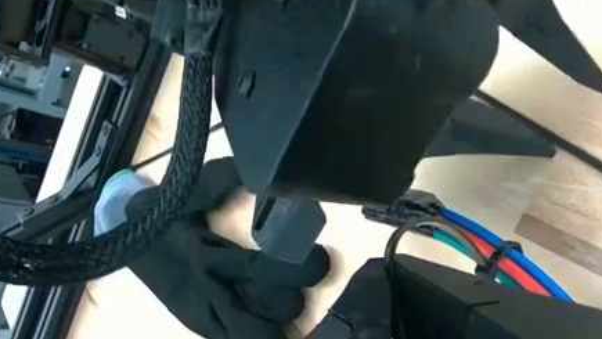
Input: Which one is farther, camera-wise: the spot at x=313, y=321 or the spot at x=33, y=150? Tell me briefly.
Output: The more distant is the spot at x=33, y=150.
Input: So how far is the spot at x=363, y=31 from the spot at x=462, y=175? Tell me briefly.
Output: Estimated: 0.141 m.
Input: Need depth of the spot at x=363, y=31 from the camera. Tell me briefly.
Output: Its depth is about 0.074 m.
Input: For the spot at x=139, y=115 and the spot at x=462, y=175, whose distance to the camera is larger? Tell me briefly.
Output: The spot at x=139, y=115 is further.
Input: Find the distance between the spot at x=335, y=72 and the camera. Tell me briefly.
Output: 0.077 m from the camera.
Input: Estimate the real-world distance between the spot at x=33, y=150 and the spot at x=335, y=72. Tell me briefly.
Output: Straight line: 2.534 m.
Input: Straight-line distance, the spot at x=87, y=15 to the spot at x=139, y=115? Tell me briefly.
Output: It's about 0.086 m.
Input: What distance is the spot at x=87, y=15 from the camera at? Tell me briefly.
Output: Around 0.381 m.
